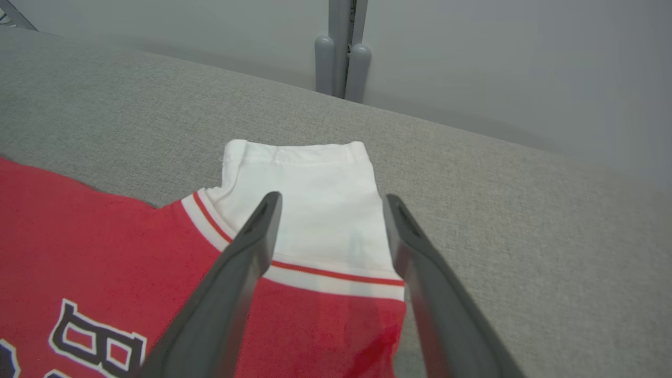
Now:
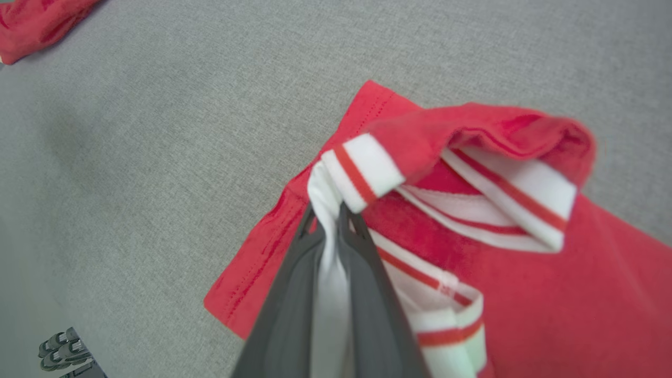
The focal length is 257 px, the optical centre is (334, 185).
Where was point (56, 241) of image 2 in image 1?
out of view
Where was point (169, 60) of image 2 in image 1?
out of view
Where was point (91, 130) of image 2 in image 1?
out of view
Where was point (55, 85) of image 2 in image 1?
out of view
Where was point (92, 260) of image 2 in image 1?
out of view
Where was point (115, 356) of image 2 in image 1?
out of view
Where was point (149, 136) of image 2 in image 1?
out of view
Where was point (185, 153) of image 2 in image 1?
out of view
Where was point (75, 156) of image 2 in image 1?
out of view
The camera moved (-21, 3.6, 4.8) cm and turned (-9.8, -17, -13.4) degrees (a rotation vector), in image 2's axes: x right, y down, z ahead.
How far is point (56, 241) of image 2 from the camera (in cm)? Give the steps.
In image 1: out of view, so can't triangulate
Depth ~ 19.5 cm
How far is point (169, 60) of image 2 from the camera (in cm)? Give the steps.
In image 1: out of view, so can't triangulate
Depth ~ 20.8 cm
